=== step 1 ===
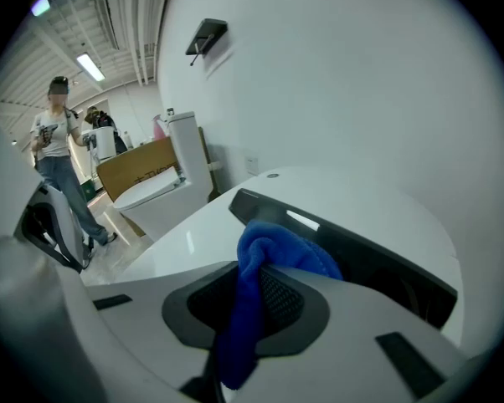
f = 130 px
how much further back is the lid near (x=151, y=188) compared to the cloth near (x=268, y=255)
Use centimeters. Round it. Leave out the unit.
47
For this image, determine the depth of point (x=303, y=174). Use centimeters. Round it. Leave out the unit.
21
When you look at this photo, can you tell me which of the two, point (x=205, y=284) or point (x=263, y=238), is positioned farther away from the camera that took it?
point (x=263, y=238)
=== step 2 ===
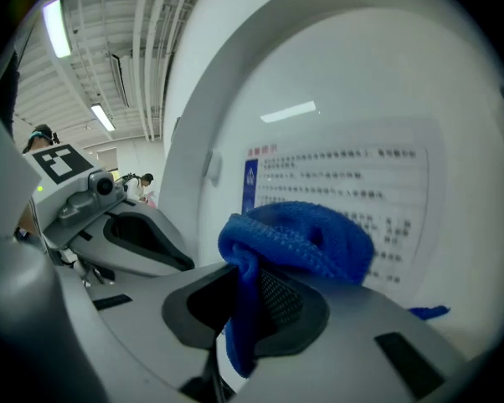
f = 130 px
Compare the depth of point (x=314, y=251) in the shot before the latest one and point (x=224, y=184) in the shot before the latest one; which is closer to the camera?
point (x=314, y=251) in the shot before the latest one
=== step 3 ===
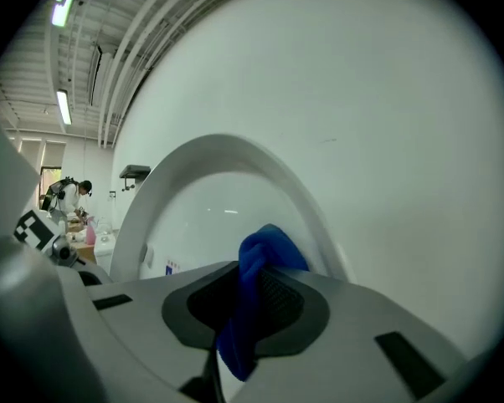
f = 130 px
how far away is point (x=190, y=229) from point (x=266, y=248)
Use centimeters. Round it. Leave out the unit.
12
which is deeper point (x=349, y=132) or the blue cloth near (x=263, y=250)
point (x=349, y=132)
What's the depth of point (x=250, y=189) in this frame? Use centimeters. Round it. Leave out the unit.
15
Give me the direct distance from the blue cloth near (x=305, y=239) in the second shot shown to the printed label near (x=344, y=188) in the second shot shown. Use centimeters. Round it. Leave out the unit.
4
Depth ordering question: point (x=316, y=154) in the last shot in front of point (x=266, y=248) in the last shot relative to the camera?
no
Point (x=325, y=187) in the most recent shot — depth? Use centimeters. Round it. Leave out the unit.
16
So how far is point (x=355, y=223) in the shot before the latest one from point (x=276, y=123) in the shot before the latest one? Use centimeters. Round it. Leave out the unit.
10
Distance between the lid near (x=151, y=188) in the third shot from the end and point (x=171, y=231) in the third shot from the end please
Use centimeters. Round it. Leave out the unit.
57
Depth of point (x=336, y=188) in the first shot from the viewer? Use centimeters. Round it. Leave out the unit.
16
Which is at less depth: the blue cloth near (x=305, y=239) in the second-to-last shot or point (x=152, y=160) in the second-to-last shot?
blue cloth near (x=305, y=239) in the second-to-last shot
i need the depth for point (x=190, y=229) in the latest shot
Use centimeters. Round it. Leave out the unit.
17
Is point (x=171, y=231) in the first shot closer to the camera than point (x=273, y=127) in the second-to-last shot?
no
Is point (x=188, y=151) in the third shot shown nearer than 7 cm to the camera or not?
no
